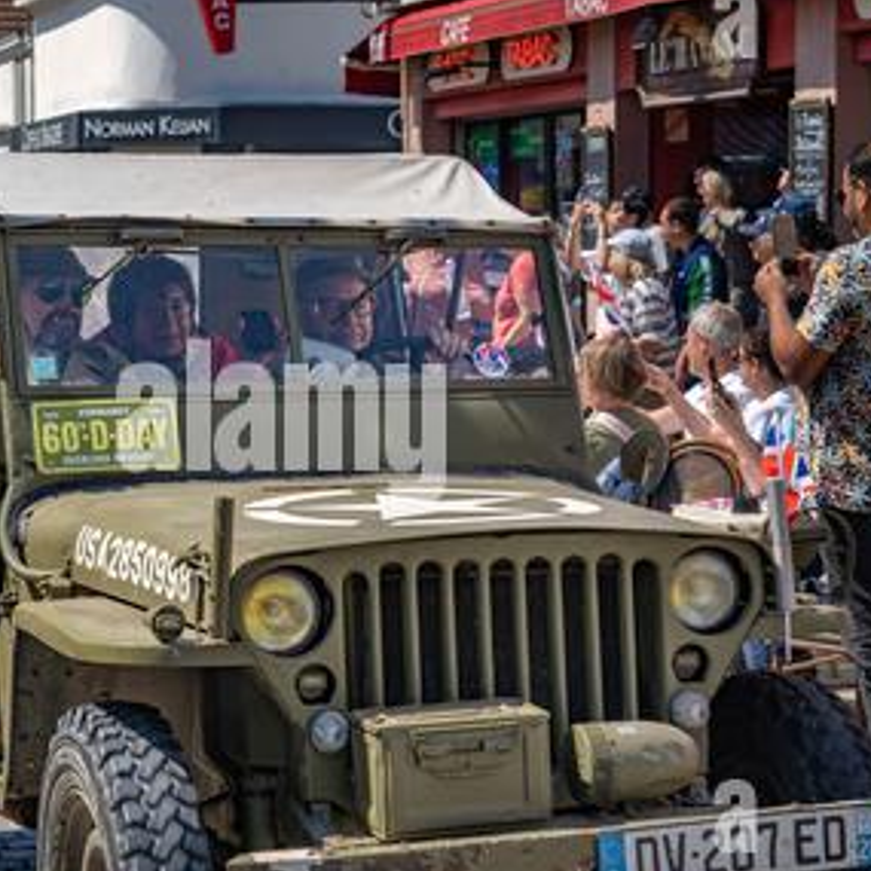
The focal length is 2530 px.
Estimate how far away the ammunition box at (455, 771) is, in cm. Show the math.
Edges: (361, 771), (551, 771)
True span ≈ 36.2 cm
Apparent span = 551 - 361 = 190 px
Distance from the camera = focal length * true span / apparent span = 2530 * 36.2 / 190 = 482.0 cm
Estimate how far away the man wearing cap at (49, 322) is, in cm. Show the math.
Edges: (51, 245), (56, 383)
True span ≈ 34.6 cm
Apparent span = sqrt((56 - 51)^2 + (383 - 245)^2) = 138 px
Distance from the camera = focal length * true span / apparent span = 2530 * 34.6 / 138 = 634.3 cm
